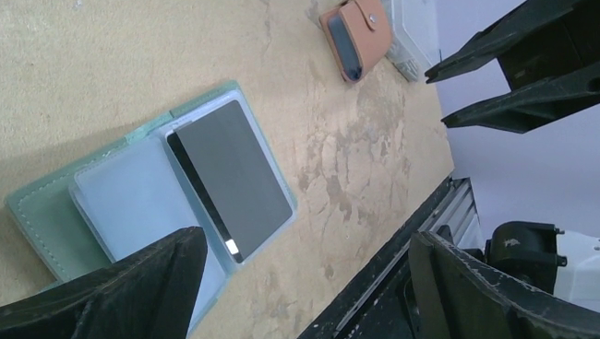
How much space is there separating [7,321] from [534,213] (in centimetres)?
77.7

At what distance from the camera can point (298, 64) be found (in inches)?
13.91

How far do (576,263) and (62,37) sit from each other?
1.537 feet

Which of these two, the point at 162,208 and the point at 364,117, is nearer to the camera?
the point at 162,208

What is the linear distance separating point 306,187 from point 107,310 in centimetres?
25.3

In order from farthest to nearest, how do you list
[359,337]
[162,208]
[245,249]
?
[359,337]
[245,249]
[162,208]

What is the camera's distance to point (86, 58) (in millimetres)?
204

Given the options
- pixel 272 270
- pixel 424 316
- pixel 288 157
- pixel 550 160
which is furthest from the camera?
pixel 550 160

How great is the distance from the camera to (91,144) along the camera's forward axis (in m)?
0.200

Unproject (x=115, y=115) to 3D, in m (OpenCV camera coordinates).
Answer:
(-0.095, -0.028, 0.212)

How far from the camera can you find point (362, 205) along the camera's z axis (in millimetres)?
407

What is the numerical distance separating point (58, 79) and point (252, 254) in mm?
138

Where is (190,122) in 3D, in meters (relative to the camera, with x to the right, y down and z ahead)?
(-0.060, -0.026, 0.224)

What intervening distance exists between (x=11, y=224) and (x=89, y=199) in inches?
1.34

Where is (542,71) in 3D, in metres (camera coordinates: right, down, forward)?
(0.156, -0.063, 0.246)

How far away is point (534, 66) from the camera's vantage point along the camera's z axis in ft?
0.816

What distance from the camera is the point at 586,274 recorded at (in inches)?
15.08

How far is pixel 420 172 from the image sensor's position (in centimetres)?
55.5

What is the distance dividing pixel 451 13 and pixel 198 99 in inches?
23.11

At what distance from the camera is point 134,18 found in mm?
229

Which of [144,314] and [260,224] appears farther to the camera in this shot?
[260,224]

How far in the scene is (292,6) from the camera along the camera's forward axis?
0.359 m
